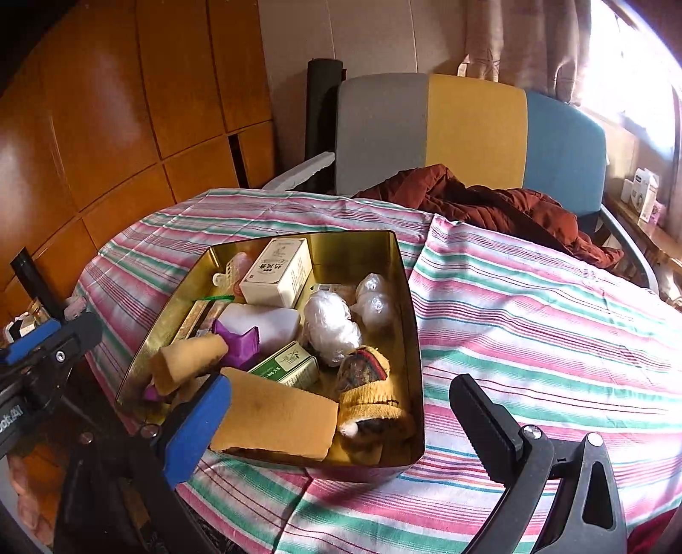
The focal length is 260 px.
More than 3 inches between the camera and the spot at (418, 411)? yes
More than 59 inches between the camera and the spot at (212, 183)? no
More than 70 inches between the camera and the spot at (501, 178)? no
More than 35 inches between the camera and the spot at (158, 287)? no
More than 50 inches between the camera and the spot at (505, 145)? no
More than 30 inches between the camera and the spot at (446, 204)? no
